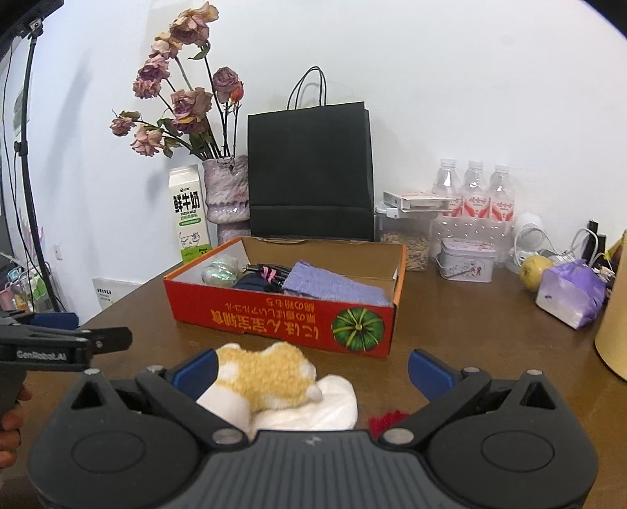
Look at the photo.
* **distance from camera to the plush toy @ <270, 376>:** 0.227 meters
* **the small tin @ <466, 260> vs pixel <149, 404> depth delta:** 0.412 meters
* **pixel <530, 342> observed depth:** 0.313 meters
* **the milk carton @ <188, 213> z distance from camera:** 0.593 meters
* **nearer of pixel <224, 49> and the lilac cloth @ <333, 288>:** The lilac cloth @ <333, 288>
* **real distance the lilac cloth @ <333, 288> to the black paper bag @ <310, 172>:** 0.259 meters
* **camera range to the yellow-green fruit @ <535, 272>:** 0.407 meters
